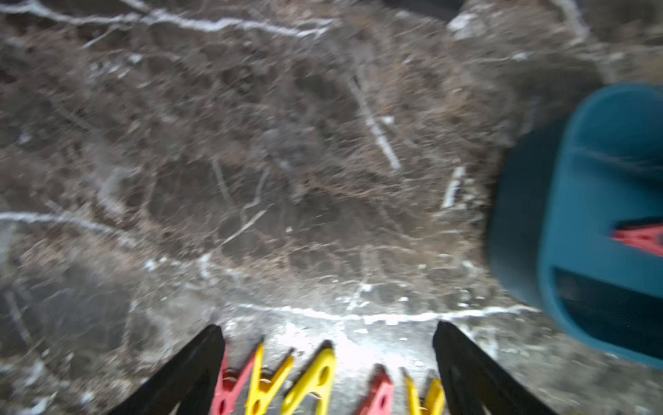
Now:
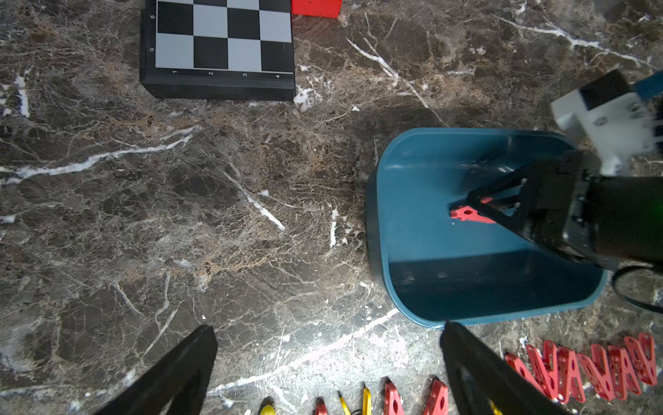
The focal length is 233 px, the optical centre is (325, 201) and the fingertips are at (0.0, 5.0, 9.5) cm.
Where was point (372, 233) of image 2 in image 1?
[508, 212]
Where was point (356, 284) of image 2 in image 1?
[460, 261]
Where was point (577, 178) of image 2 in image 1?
out of view
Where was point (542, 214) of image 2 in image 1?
out of view
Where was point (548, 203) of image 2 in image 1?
out of view
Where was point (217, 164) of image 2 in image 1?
[345, 69]
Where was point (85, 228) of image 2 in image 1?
[199, 92]
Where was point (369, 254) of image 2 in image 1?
[489, 232]
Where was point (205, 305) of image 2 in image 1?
[294, 218]
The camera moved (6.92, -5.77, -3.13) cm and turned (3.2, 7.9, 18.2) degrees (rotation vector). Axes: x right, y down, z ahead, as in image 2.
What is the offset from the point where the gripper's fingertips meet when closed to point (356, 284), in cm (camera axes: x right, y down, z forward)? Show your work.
Same point in image 1: (460, 261)
Lens distortion: small
With the camera's turn undone = (460, 261) rotated by (-3.2, -7.9, -18.2) degrees = (434, 232)
Parallax in x = 434 - 356 = 78 px
Pixels from centre = 434 - 325 = 109 px
Depth = (focal length · move right - pixels from centre · move ahead) / parallax = (233 · 6.92 - 109 · (-3.13)) / 78 = (1612.36 - (-341.17)) / 78 = 1953.53 / 78 = 25.0 cm
Right of the camera ≈ 3.3 cm
Down from the camera ≈ 8.3 cm
Offset = (right, down, depth) - fingertips = (3.3, 8.3, 25.0) - (0.0, 5.0, 9.5) = (3.3, 3.3, 15.5) cm
Between the fingers? no
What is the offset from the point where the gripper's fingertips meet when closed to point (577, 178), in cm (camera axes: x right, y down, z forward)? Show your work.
Same point in image 1: out of view, so can't triangulate
Depth ≈ 16.8 cm
Right of the camera ≈ 18.3 cm
Down from the camera ≈ -1.5 cm
Offset = (right, down, depth) - fingertips = (18.3, -1.5, 16.8) - (0.0, 5.0, 9.5) = (18.3, -6.5, 7.3) cm
Between the fingers? no
